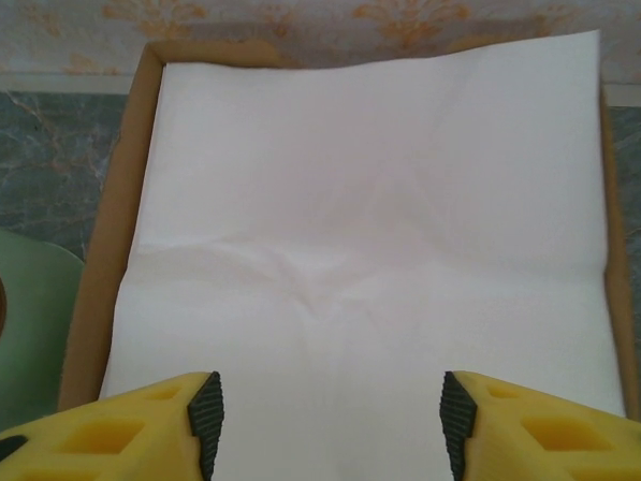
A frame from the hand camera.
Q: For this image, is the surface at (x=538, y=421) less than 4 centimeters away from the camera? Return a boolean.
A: False
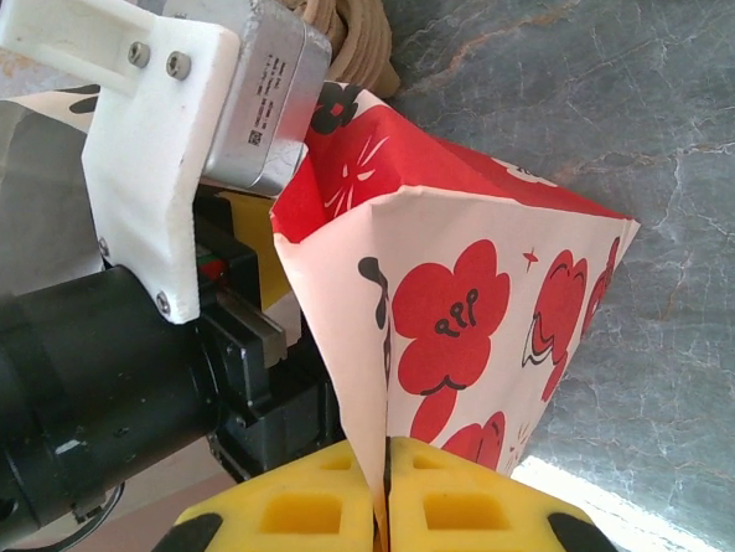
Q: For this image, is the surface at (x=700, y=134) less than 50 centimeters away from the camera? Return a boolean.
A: True
